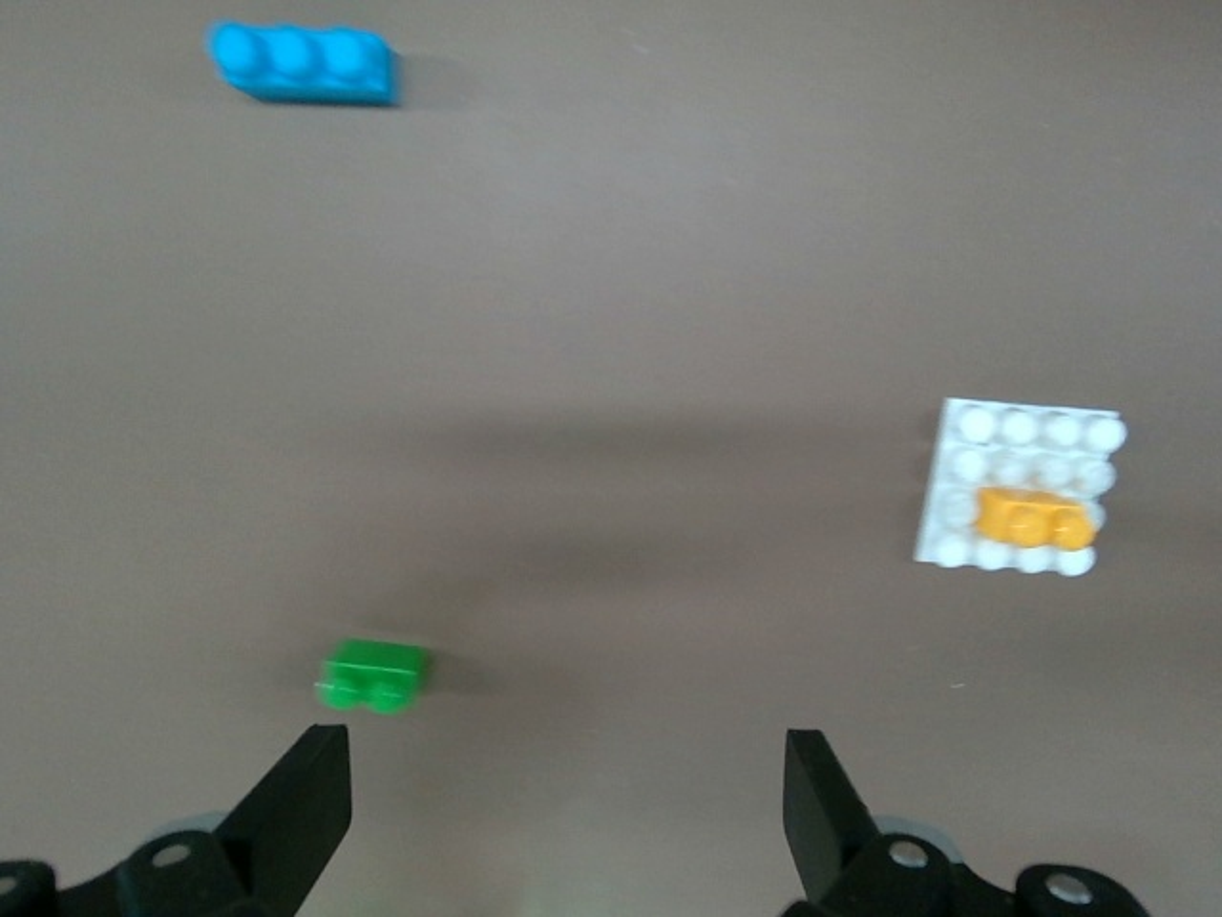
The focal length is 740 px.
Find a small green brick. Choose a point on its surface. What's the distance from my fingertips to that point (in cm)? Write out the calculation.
Where the fingertips would meet: pixel (570, 746), depth ~ 16.4 cm
Small green brick: pixel (373, 675), depth ~ 54.2 cm
Ahead = object depth - fingertip depth = 54.2 - 16.4 = 37.8 cm
Right of the fingertips ~ -16.9 cm
Down from the fingertips ~ 9.1 cm
Distance = sqrt(ahead**2 + right**2 + down**2) = sqrt(37.8**2 + (-16.9)**2 + 9.1**2) = 42.4 cm
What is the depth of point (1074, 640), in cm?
58.9
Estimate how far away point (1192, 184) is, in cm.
50.2
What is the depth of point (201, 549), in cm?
55.6
